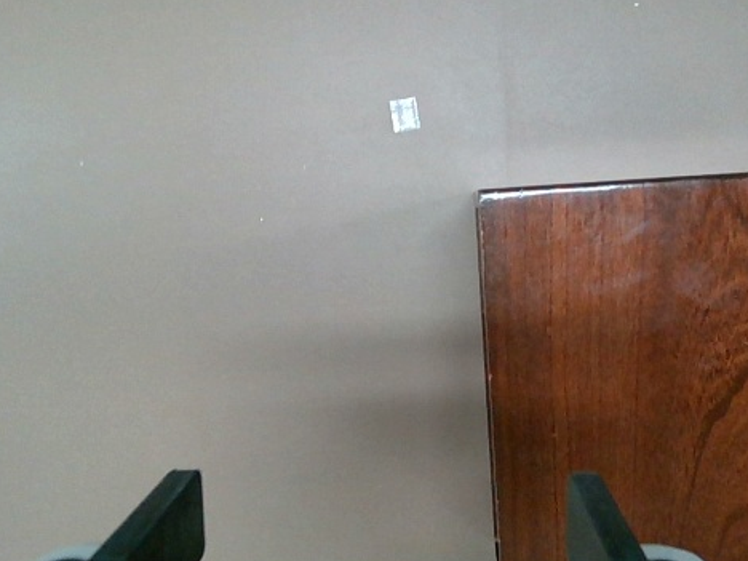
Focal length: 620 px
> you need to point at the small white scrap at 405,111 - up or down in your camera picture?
Up
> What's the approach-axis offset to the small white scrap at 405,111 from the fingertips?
Around 41.9 cm
